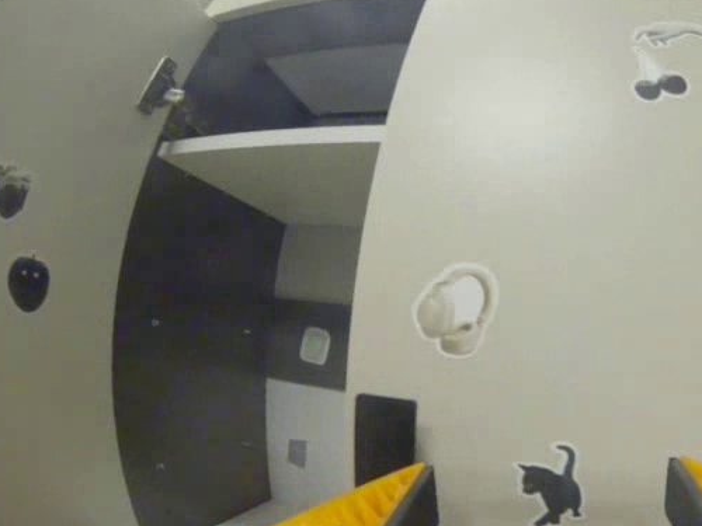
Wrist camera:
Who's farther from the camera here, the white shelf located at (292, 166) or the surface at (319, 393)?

the surface at (319, 393)

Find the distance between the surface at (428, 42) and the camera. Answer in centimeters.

26.7 cm

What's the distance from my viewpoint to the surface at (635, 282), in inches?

7.4 in

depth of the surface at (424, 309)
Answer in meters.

0.222 m

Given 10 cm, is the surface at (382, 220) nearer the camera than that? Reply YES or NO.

NO

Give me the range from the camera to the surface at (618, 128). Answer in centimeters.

20.8 cm

